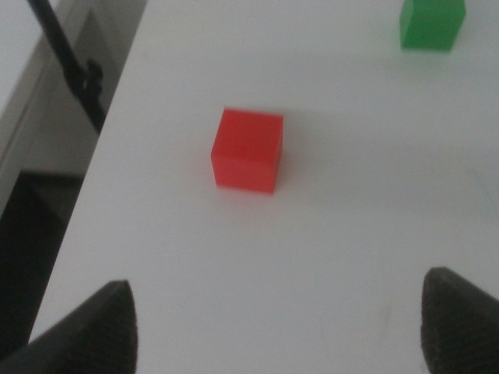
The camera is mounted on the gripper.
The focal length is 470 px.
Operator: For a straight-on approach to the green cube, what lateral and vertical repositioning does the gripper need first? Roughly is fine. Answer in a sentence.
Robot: Depth aside, aligning with the green cube needs a move of 152 mm right and 48 mm up.
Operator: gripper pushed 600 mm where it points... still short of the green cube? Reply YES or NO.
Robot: NO
